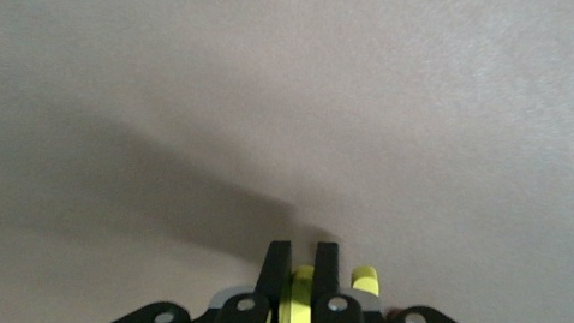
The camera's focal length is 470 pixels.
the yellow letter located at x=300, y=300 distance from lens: 149 mm
